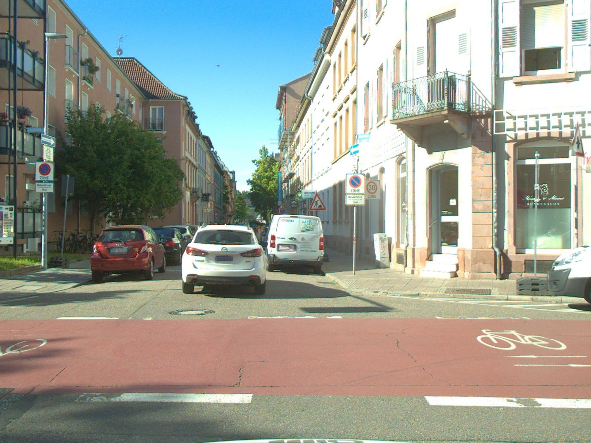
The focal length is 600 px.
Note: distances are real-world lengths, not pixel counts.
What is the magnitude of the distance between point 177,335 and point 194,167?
62.7 m

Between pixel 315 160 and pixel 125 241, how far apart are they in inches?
1215

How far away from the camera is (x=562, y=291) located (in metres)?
10.8

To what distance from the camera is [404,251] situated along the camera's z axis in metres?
19.1

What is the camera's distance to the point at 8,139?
20148 millimetres

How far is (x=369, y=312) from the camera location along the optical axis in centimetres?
1002

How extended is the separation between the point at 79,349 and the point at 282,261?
12.8 metres

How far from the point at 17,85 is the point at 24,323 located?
14350mm

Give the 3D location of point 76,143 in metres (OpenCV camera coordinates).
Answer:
(-11.00, -3.76, 29.74)

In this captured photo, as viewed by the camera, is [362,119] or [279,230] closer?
[279,230]

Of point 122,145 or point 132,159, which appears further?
point 122,145

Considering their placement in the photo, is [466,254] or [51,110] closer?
[466,254]

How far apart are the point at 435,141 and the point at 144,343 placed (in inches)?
471

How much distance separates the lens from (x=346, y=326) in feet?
27.3

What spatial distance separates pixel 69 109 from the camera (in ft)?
98.4

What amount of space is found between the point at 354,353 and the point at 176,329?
2.77 metres

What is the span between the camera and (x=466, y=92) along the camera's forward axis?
16080 mm

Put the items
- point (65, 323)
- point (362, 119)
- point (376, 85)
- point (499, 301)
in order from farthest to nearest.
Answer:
point (362, 119) → point (376, 85) → point (499, 301) → point (65, 323)

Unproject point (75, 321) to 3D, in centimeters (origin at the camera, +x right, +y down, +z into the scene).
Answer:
(-331, 144, 894)

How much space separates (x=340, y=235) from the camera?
3277 centimetres

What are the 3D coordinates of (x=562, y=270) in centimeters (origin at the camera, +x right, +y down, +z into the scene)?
(477, 84, 1077)

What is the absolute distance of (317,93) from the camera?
44.1m

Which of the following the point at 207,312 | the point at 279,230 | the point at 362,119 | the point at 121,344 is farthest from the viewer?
the point at 362,119
